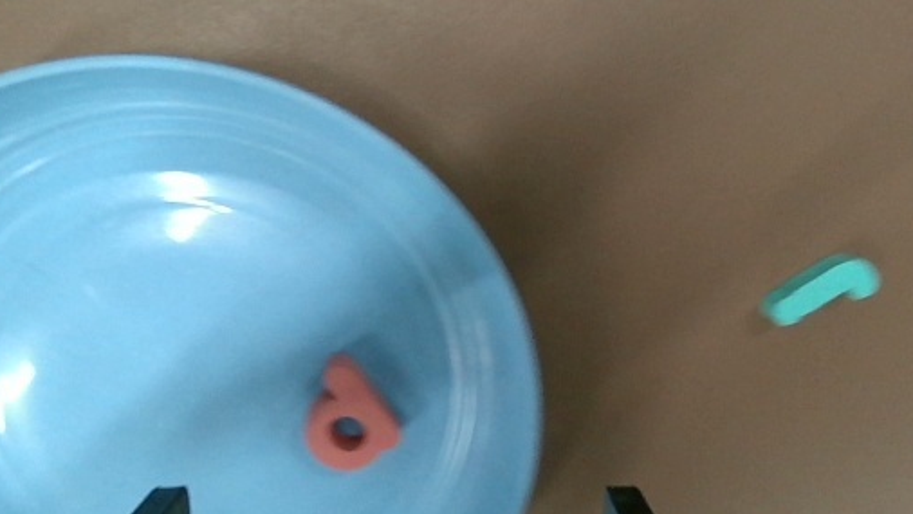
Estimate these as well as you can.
On which side of the gripper's jaws does the blue plate at x=76, y=249 appear in the photo, left or right?
Answer: Left
In the image, does the salmon-red letter at x=349, y=419 appear to the left of the gripper? Reply YES or NO.
Answer: YES
The salmon-red letter at x=349, y=419 remains still. In the picture, must the blue plate at x=76, y=249 travel down or up to get to it?
Answer: Down
